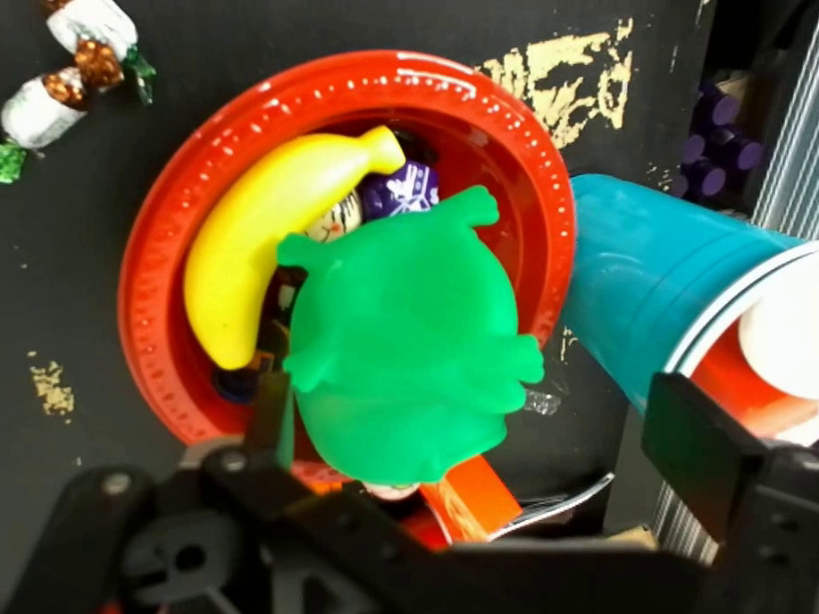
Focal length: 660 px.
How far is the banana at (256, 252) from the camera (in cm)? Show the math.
Physical size ≈ 8.1 cm
Edge pixels: (194, 334), (346, 136)
Size in the image = √((346 − 194)² + (334 − 136)²) = 250 px
Depth = focal length × physical size / size in the image = 660 × 8.1 / 250 = 21.4 cm
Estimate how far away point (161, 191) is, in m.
0.200
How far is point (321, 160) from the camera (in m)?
0.205
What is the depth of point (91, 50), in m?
0.206
